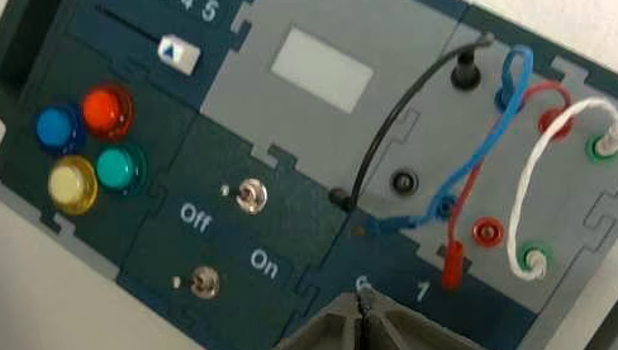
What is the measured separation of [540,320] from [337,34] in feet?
0.55

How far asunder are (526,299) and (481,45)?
115 mm

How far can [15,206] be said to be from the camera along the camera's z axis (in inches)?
12.89

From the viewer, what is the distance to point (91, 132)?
308 millimetres

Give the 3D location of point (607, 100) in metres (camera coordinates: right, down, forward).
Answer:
(0.121, -0.030, 0.216)

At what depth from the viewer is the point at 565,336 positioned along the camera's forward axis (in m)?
0.31

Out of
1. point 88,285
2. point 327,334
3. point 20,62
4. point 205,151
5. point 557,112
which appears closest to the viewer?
point 327,334

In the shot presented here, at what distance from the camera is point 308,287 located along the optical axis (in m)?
0.27

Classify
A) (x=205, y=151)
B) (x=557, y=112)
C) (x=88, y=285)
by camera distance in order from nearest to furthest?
(x=557, y=112) < (x=205, y=151) < (x=88, y=285)

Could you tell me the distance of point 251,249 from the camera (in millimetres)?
280

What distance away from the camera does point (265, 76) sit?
0.28 metres

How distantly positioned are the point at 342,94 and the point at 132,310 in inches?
9.56

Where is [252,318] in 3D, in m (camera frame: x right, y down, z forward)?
(-0.029, 0.075, 0.278)

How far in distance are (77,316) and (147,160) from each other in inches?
7.35

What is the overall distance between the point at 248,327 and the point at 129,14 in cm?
18.3

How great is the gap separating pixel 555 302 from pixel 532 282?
1.3 centimetres

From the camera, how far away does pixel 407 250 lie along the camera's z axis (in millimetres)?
255

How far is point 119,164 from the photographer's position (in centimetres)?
29.6

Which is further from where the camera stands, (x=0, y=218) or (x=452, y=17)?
(x=0, y=218)

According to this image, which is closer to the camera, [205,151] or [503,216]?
[503,216]

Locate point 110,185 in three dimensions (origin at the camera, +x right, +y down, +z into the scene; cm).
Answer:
(-10.8, 0.6, 29.8)

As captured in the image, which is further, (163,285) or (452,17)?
(163,285)

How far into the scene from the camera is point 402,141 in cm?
25.9
